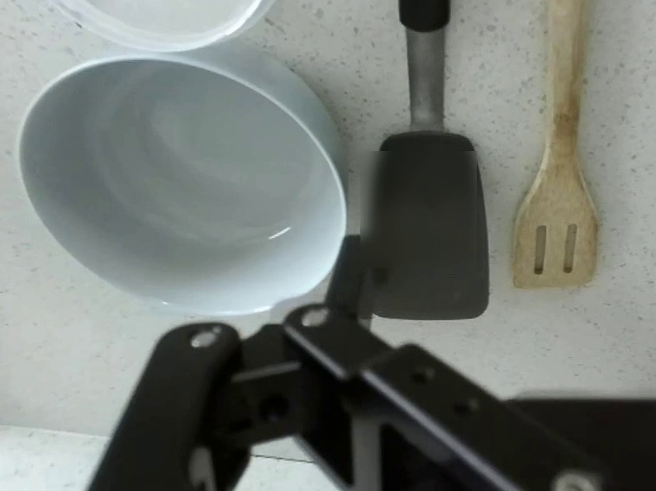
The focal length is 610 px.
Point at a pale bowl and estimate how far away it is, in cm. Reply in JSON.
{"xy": [183, 186], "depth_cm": 40.2}
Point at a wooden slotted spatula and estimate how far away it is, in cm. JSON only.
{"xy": [559, 214], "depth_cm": 40.3}
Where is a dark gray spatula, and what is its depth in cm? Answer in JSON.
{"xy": [430, 227], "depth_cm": 38.1}
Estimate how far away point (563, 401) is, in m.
0.10
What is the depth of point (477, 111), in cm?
37.2
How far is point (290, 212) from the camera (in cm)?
40.2
